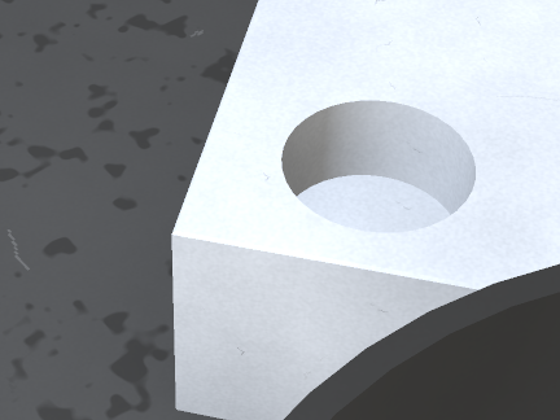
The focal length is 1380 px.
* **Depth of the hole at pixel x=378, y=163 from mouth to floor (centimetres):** 1.7
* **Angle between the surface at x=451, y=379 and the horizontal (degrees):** 87
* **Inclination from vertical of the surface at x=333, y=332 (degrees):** 0
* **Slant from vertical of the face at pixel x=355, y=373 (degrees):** 90
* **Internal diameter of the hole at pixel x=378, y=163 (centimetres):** 3.2
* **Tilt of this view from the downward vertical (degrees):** 45
